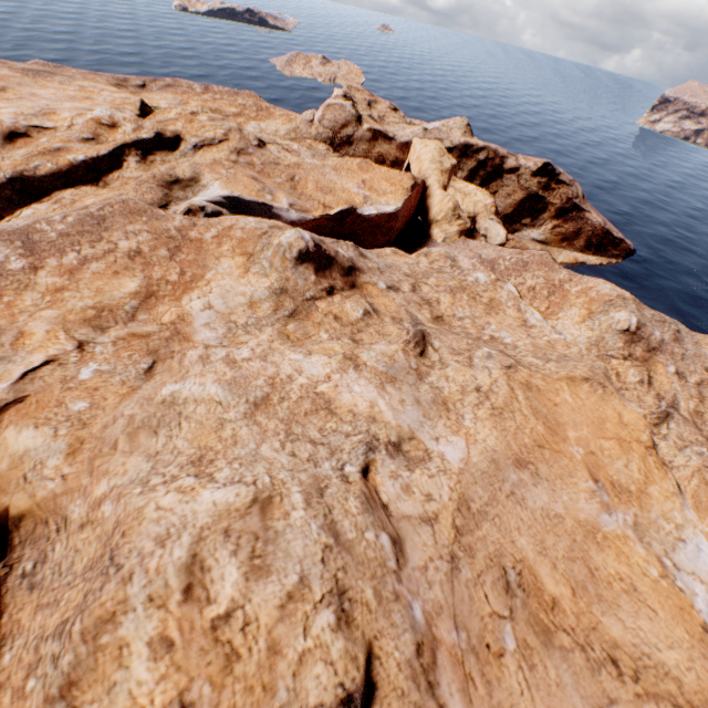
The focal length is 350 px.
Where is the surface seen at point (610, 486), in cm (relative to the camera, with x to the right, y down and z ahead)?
(1057, 546, 1462)

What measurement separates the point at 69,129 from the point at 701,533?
164 ft

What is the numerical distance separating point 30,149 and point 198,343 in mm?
25932

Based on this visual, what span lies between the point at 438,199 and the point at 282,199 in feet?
66.6

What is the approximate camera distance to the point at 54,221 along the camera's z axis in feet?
63.1

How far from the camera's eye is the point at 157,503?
10.4 meters

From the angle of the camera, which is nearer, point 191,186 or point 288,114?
point 191,186

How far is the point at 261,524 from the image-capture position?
401 inches

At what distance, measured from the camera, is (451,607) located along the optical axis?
10.8m

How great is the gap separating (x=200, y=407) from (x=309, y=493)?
6.13 metres

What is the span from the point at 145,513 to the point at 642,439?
19864mm

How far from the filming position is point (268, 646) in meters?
8.56

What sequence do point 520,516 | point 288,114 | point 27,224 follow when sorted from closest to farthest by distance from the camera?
1. point 520,516
2. point 27,224
3. point 288,114

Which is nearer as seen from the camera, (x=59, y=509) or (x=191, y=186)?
(x=59, y=509)

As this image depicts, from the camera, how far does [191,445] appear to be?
13.1 metres

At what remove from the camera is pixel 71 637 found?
809 cm

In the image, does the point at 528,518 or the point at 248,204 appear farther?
the point at 248,204

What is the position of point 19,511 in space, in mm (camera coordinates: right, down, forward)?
(-10487, 4940, 11094)

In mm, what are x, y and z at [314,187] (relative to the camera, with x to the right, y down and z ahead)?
(-3904, -16549, 35188)

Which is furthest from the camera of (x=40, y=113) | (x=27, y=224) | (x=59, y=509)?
(x=40, y=113)

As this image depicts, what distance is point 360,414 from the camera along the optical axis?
48.7ft

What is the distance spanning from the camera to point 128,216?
68.8ft

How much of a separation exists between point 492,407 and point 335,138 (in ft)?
160
